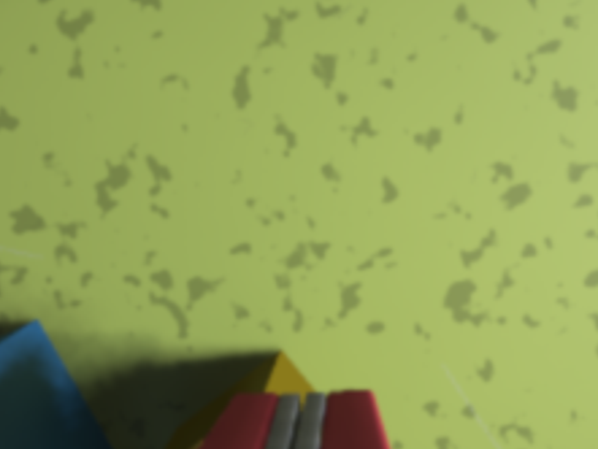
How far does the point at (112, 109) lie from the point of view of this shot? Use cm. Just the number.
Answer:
14.8
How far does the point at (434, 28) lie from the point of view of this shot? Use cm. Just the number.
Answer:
14.2
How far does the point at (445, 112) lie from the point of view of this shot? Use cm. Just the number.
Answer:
14.4
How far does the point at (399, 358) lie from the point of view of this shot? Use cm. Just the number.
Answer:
15.0
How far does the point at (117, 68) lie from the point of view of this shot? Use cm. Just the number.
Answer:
14.7
